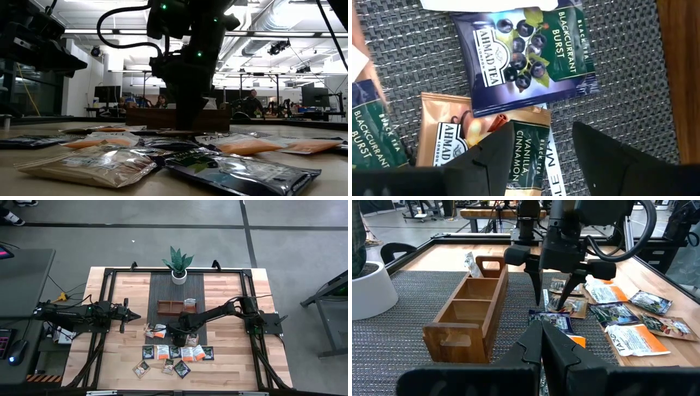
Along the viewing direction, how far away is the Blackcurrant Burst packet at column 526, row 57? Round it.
The distance between the lens and the Blackcurrant Burst packet at column 526, row 57 is 4 in.

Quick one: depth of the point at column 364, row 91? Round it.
Measured from the camera, the point at column 364, row 91 is 4 in away.

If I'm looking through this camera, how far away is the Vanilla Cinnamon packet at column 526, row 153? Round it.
Seen from the camera, the Vanilla Cinnamon packet at column 526, row 153 lies at a depth of 4 in.

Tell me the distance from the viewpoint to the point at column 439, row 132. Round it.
The distance between the camera and the point at column 439, row 132 comes out to 4 in.

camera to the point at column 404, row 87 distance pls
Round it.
The distance between the camera and the point at column 404, row 87 comes out to 4 in.

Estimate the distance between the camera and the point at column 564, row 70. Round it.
Measured from the camera, the point at column 564, row 70 is 4 in away.

